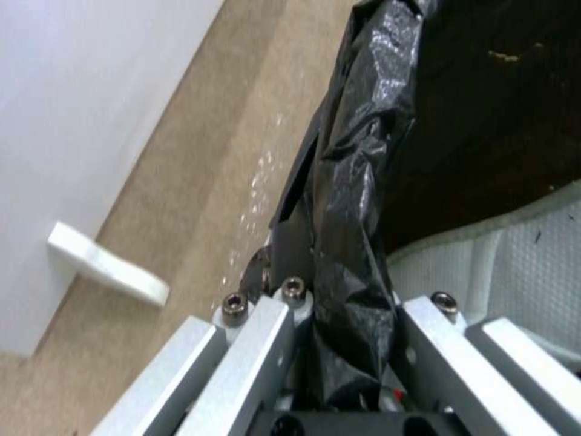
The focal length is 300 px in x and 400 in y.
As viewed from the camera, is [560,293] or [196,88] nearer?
[560,293]

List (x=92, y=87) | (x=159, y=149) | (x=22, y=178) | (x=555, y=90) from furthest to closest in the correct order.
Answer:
(x=159, y=149) → (x=92, y=87) → (x=22, y=178) → (x=555, y=90)

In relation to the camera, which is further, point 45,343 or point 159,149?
point 159,149

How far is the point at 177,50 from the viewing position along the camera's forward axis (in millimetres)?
572

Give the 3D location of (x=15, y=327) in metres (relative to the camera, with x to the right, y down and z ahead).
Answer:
(-0.339, 0.103, 0.370)

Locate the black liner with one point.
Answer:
(357,200)

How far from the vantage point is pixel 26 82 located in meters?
0.31

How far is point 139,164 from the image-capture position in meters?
0.55

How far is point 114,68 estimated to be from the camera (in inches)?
16.74

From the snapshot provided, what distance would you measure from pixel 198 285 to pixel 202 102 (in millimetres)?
297

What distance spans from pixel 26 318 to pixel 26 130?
0.19 metres

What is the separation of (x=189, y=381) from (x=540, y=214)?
0.761ft

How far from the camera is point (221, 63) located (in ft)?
2.19

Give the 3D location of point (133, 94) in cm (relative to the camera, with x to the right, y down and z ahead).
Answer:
(-25.1, -14.9, 48.0)

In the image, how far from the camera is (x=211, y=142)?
59.1 cm

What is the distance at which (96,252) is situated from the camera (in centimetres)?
41.3

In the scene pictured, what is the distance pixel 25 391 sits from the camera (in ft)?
1.35

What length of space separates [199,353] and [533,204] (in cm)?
22.8
